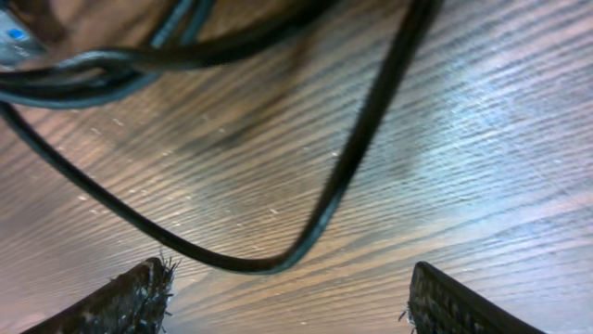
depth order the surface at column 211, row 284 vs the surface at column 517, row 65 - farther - The surface at column 211, row 284
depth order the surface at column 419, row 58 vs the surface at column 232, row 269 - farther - The surface at column 232, row 269
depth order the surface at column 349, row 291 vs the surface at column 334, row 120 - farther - The surface at column 349, row 291
